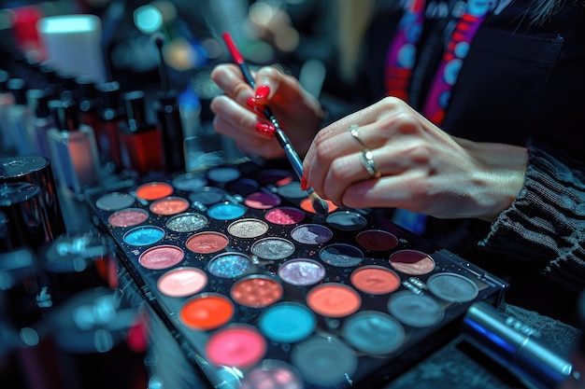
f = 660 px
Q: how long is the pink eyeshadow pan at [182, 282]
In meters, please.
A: 0.026
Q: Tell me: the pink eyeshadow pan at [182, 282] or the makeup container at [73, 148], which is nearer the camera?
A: pink eyeshadow pan
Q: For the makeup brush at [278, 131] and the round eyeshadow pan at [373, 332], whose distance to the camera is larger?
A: makeup brush
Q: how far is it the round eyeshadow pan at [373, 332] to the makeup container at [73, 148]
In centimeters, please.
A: 25.9
